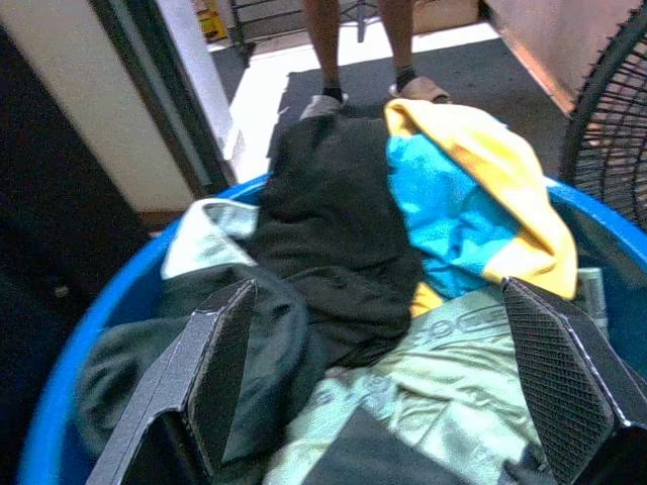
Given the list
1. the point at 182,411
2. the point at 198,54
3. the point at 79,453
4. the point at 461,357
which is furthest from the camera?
the point at 198,54

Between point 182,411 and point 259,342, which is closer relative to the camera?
point 182,411

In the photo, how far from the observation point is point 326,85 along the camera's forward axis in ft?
4.465

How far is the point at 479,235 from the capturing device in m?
0.264

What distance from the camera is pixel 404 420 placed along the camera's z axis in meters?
0.217

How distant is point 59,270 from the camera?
26.7cm

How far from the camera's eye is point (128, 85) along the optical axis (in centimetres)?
87.3

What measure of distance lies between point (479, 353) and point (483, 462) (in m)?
0.058

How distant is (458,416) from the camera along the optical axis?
21.2cm

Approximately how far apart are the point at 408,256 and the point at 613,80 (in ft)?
0.716

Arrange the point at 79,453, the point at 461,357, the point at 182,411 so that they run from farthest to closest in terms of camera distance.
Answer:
the point at 461,357 → the point at 79,453 → the point at 182,411

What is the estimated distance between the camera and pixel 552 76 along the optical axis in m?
1.215

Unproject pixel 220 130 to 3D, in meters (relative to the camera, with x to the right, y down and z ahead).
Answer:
(-0.297, -0.316, 1.163)

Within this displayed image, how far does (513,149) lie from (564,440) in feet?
0.680

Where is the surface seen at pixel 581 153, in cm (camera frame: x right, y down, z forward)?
(22.9, -8.1, 36.9)

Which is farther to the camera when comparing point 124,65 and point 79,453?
point 124,65

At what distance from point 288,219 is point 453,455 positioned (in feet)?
0.565

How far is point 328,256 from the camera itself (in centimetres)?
27.7

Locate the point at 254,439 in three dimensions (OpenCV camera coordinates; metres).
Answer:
(-0.033, 0.090, 0.189)

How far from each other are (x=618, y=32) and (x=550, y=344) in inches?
13.03

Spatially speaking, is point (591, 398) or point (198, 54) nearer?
point (591, 398)

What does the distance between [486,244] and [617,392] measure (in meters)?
0.202

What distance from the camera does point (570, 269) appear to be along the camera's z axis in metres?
0.229
